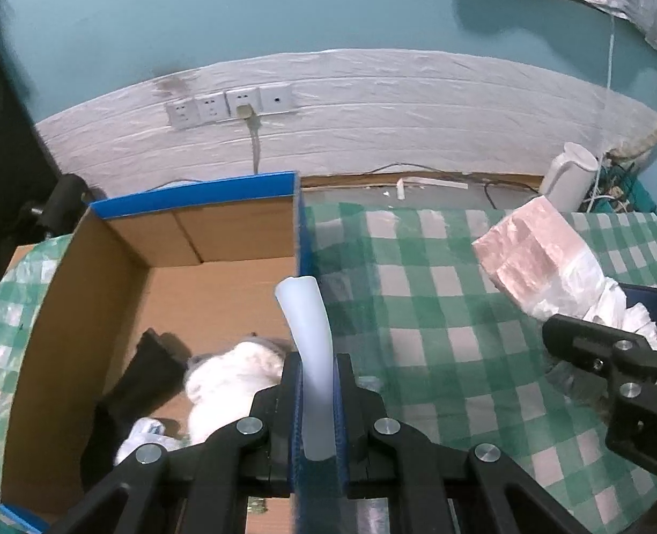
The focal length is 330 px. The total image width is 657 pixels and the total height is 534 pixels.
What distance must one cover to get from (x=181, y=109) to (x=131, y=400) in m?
0.762

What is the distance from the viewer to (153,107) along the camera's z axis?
715mm

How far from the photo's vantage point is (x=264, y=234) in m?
0.320

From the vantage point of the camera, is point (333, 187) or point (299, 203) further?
point (333, 187)

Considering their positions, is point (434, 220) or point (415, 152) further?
point (415, 152)

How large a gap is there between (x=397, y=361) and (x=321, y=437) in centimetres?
16.9

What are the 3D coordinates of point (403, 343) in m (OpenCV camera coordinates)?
(0.066, 0.066, 0.277)

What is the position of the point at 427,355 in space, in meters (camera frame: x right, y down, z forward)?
(0.087, 0.077, 0.274)

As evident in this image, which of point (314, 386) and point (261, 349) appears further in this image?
point (261, 349)

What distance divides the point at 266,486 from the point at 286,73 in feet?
2.660

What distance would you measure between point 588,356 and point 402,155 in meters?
0.881

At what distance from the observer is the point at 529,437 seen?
0.231 meters

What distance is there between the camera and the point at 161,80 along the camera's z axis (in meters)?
0.657

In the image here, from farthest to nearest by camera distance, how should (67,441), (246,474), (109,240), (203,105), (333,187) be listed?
1. (333,187)
2. (203,105)
3. (109,240)
4. (67,441)
5. (246,474)

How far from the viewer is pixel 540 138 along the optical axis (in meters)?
0.805

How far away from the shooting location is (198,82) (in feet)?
2.233

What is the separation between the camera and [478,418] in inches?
9.60

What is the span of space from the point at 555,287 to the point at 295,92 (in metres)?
0.773

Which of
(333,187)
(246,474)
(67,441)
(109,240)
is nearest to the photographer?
(246,474)

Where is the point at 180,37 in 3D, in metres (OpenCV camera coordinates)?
(-0.336, -0.539, 0.575)

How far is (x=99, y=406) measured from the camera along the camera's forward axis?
22.5 cm

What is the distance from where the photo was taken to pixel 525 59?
608 mm

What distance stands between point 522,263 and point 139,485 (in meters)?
0.159
